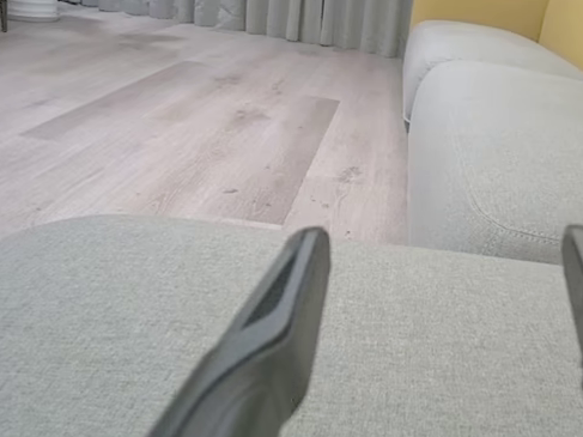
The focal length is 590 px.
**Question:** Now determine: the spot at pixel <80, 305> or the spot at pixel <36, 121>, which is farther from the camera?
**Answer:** spot at pixel <36, 121>

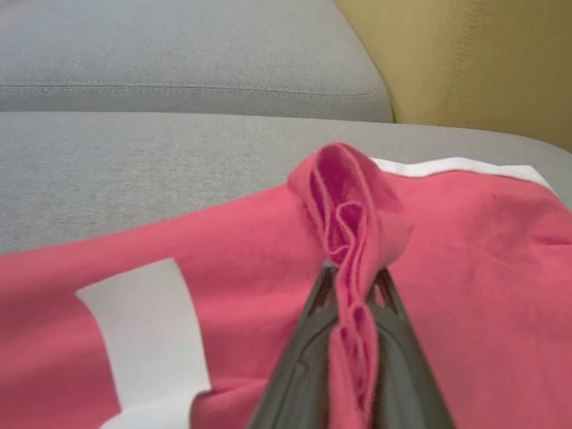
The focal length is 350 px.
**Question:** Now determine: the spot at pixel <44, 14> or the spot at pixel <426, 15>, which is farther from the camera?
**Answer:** spot at pixel <44, 14>

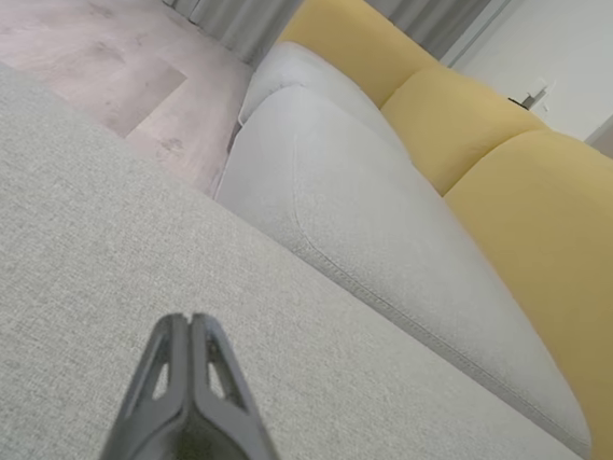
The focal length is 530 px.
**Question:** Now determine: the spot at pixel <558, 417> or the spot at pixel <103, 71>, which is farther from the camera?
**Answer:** spot at pixel <103, 71>

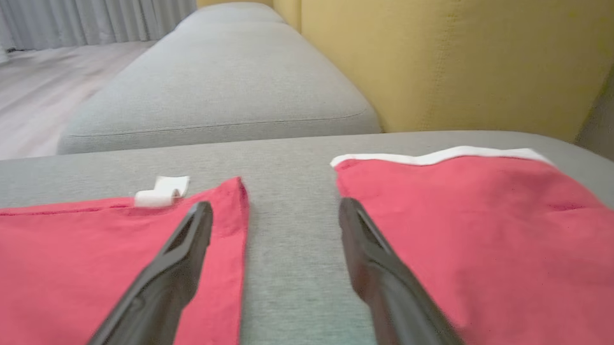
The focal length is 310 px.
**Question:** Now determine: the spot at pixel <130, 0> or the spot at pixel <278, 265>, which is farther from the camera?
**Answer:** spot at pixel <130, 0>

